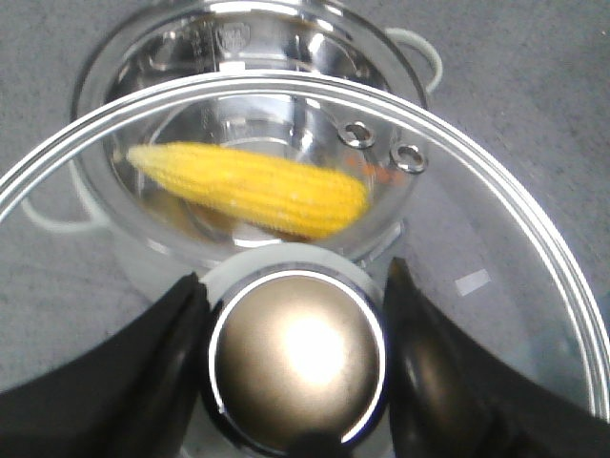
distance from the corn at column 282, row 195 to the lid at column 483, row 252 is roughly 24.1 centimeters
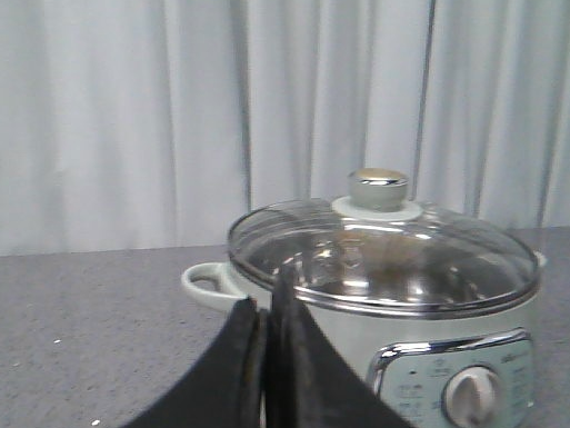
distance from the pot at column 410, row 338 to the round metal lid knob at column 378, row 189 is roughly 12.2 centimeters
